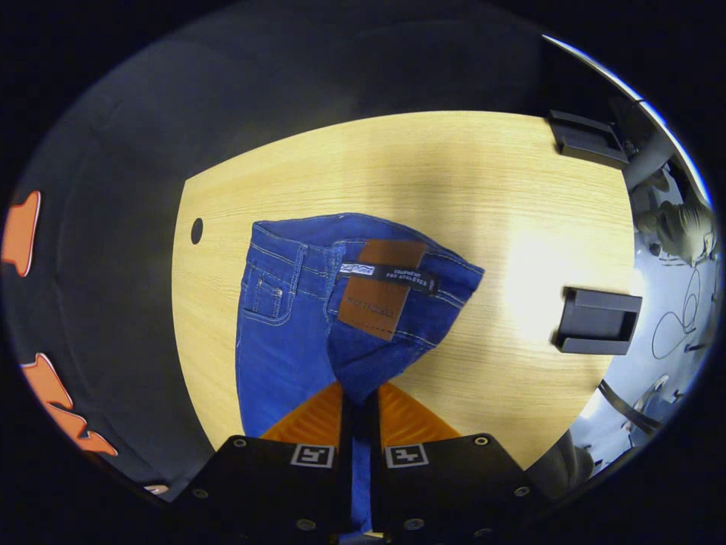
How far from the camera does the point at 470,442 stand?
0.178ft

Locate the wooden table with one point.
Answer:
[474, 188]

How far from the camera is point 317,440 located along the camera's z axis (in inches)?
2.65

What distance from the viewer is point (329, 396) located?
0.367ft

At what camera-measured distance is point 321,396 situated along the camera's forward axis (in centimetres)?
11.1

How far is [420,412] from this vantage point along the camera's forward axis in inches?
3.58

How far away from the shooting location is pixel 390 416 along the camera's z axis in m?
0.089

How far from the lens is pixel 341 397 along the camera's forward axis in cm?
11.1

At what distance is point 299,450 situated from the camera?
5.6 cm
